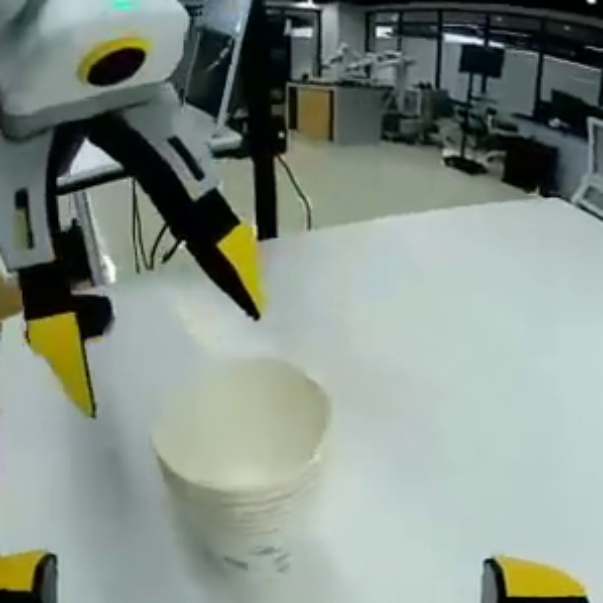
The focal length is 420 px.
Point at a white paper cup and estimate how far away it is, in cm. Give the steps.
Pixel: (238, 434)
Endpoints: (154, 433), (316, 483)
Span in pixels = √((316 - 154)² + (483 - 433)²) = 170 px
Physical span ≈ 6.9 cm
Depth = focal length · physical span / span in pixels = 420 · 6.9 / 170 = 17.0 cm
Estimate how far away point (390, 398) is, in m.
0.333
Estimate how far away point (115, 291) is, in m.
0.476
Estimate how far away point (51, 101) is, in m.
0.124
